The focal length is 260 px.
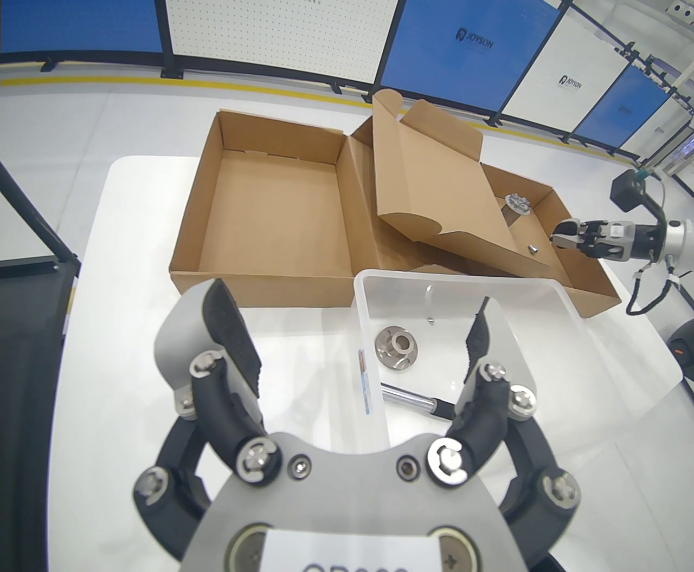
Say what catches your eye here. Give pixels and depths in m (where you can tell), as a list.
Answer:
- clear plastic bin (374, 276)
- tiny screw (533, 249): 0.523 m
- flanged hub (397, 346): 0.333 m
- metal rod (412, 402): 0.297 m

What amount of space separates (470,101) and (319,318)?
9.071 feet

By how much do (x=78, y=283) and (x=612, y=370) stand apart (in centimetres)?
80.8

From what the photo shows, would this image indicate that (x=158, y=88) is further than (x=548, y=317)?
Yes

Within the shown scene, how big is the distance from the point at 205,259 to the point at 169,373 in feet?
0.959

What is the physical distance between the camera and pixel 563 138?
280.7 cm

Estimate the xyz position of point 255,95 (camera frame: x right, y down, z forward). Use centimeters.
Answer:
(-58.3, -127.0, 164.5)

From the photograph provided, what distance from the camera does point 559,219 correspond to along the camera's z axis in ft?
1.811

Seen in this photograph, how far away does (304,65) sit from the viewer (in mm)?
1702

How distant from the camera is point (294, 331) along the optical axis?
0.318 metres

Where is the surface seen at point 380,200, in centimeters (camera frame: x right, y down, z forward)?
(4.3, -10.1, 29.7)

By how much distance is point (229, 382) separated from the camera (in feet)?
0.270

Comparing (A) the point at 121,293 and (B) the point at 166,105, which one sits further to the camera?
(B) the point at 166,105

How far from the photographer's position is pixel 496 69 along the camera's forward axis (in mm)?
1983

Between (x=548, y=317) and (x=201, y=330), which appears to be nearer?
(x=201, y=330)

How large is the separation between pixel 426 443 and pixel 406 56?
2.472m

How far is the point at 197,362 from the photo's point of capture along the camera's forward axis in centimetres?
8.2

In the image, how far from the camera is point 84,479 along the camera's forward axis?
204mm
